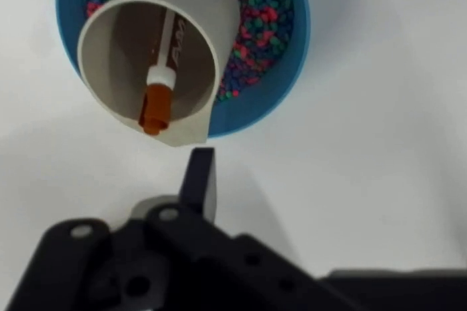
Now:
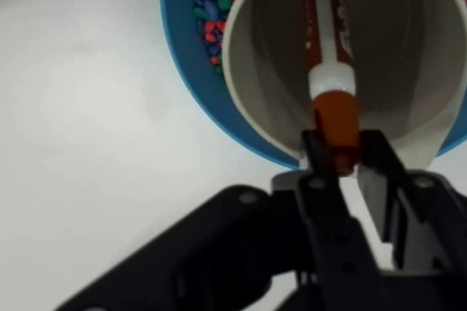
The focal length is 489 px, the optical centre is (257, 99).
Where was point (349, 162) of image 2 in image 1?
moved
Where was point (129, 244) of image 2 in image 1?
out of view
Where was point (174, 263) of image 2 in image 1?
on the gripper
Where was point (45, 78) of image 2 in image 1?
out of view
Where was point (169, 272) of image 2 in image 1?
on the gripper
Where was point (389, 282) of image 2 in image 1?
on the gripper
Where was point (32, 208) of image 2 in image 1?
out of view
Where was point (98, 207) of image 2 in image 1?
out of view
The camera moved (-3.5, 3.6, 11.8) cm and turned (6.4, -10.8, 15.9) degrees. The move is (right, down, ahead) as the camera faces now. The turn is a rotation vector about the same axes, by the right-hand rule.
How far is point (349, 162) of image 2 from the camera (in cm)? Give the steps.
Match in image 1: it moved, so can't triangulate
Estimated depth: about 15.9 cm
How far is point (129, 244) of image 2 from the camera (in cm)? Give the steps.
Match in image 1: out of view, so can't triangulate
Estimated depth: about 38.1 cm
